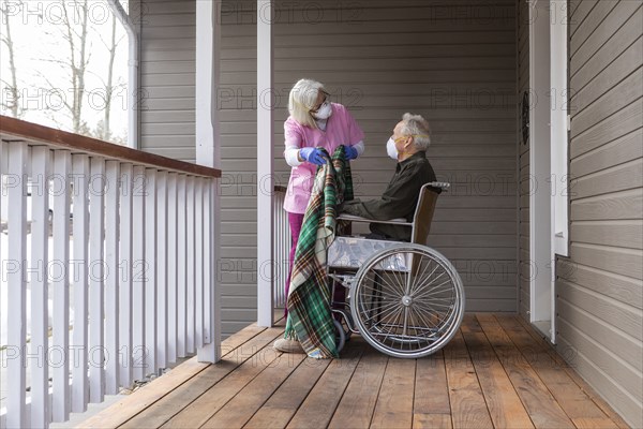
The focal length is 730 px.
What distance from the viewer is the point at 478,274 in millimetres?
5977

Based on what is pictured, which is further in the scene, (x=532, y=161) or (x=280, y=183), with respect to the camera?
(x=280, y=183)

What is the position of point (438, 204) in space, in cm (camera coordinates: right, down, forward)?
(96, -8, 600)

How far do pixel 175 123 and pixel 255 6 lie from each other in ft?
4.04

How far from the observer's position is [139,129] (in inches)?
255

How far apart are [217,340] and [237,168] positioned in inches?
114

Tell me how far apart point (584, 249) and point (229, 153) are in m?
3.75

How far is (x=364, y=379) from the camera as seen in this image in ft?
10.8

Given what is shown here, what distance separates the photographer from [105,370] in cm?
252

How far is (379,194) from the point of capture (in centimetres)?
607

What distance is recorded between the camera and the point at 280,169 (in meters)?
6.18

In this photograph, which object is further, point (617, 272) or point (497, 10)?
point (497, 10)

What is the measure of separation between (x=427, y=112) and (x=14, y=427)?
15.2 feet

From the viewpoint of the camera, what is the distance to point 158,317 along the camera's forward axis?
2980 mm

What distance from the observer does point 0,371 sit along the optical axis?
852cm

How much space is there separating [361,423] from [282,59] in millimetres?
4222

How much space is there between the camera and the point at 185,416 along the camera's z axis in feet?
8.55

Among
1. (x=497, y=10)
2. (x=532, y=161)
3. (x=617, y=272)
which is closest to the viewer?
(x=617, y=272)

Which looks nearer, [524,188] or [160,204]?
[160,204]

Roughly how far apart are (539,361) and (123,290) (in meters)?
2.09

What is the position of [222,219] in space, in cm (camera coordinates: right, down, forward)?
(-86, 4, 631)

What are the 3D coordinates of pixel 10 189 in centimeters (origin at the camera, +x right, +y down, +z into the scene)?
(-81, -7, 189)

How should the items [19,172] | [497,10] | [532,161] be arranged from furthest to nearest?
[497,10]
[532,161]
[19,172]
